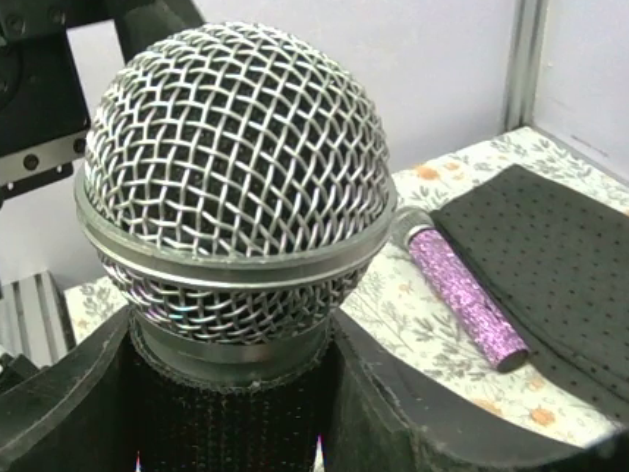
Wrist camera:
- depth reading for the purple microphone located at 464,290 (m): 0.680
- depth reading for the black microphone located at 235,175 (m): 0.083
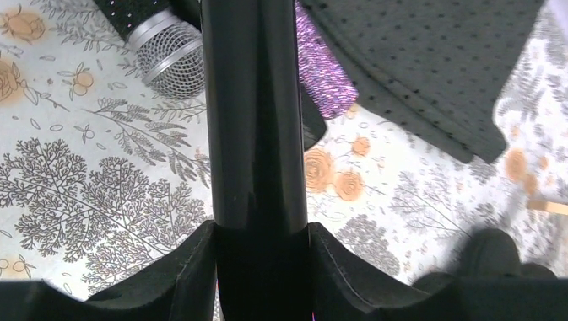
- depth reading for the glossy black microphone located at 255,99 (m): 0.121
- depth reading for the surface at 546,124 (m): 0.479
